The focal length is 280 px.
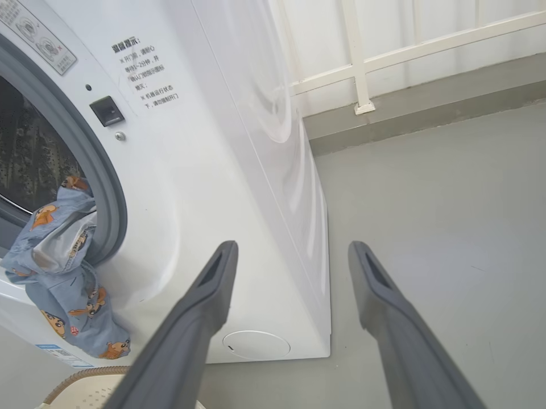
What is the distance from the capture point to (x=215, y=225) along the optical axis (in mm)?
291

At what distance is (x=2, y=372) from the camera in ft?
2.340

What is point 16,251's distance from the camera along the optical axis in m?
0.333

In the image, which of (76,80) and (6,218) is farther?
(6,218)

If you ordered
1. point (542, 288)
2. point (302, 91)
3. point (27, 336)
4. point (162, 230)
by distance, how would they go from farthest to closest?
point (302, 91) → point (27, 336) → point (542, 288) → point (162, 230)

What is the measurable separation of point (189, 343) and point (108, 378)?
20.16 inches

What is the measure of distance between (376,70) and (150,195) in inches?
35.73

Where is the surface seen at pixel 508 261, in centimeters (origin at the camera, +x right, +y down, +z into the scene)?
(42.5, 10.4, 47.8)

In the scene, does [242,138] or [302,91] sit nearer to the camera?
[242,138]

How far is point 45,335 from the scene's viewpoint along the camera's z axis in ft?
1.722

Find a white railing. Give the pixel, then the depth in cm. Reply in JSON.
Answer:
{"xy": [358, 57], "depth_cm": 89.7}

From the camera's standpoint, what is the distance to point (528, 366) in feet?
1.159

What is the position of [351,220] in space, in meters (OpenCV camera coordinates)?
(0.202, 0.041, 0.711)

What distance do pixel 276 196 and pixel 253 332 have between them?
220 mm

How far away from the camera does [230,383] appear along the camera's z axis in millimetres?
501

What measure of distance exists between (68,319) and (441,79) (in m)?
1.260

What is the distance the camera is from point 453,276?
498 mm

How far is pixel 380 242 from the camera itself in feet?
2.041
